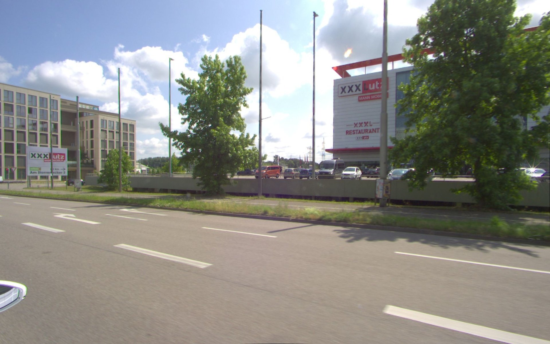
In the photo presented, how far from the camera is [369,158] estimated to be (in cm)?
7119

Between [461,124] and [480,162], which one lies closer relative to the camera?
[461,124]

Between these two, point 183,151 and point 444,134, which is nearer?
point 444,134

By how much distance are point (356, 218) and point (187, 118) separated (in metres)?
15.3

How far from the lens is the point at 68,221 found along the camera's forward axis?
32.8 feet

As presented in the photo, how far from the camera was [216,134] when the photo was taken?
1842cm

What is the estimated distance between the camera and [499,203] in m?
11.5

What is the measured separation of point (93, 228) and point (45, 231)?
1.16m

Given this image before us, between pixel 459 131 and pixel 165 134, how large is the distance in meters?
16.6

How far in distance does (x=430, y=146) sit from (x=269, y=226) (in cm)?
759

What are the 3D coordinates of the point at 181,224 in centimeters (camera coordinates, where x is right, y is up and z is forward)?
(-323, -155, 970)

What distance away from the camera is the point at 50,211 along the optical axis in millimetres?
12662

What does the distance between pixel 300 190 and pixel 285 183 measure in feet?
4.97

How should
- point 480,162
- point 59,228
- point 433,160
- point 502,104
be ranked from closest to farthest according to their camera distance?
1. point 59,228
2. point 502,104
3. point 480,162
4. point 433,160

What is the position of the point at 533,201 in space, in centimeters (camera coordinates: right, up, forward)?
(1419, -130, 1546)

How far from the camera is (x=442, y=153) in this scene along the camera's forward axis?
34.4 feet

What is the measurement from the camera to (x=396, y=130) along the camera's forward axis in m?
67.8

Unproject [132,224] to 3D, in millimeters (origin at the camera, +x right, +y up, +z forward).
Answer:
(-4847, -1537, 9552)

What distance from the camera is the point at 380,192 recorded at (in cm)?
1325

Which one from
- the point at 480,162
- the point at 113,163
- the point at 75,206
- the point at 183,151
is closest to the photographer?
the point at 480,162

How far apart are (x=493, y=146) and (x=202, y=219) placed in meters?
11.1

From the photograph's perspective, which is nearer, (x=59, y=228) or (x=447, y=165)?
(x=59, y=228)

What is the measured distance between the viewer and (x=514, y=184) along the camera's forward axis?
11.8 m
